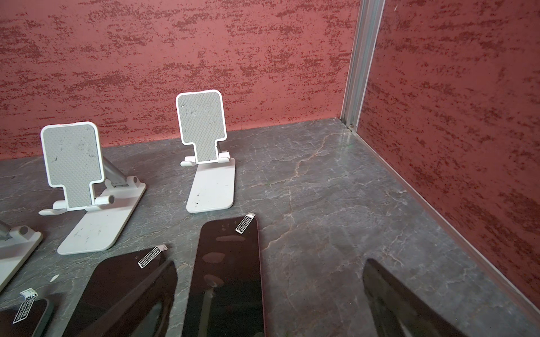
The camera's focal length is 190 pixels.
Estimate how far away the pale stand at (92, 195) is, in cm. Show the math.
Real size: about 14.4 cm
Endpoints: (91, 251), (94, 124)
Apparent size = sqrt((94 - 91)^2 + (251 - 124)^2) = 127 px
Distance = focal length * real size / apparent size = 190 * 14.4 / 127 = 21.5 cm
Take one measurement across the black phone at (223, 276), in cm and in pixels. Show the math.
Real size: about 7.0 cm
Endpoints: (192, 276), (260, 276)
Apparent size = 260 - 192 = 68 px
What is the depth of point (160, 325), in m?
0.082
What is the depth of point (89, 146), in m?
0.226
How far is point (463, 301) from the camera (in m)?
0.170
